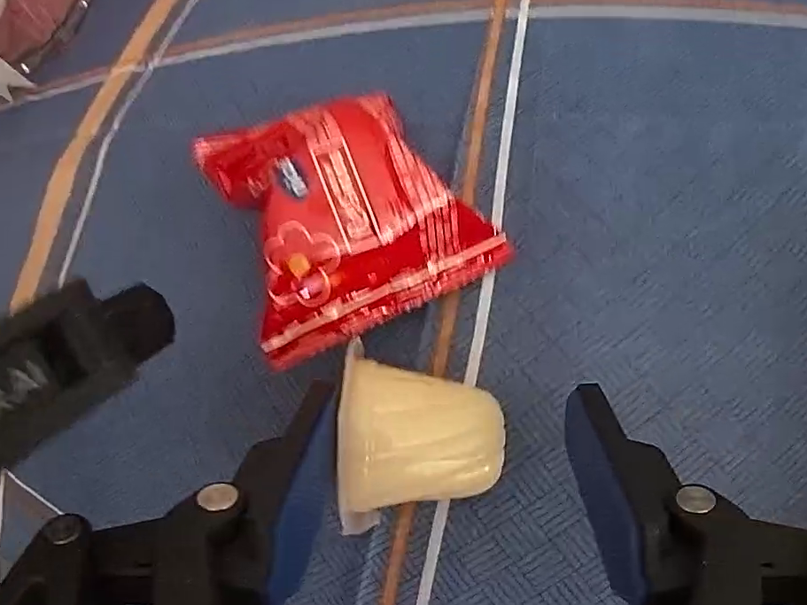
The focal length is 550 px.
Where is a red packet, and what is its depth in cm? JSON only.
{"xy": [368, 236], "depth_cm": 13.3}
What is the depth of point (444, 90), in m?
0.185
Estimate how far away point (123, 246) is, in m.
0.201
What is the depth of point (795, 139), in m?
0.143
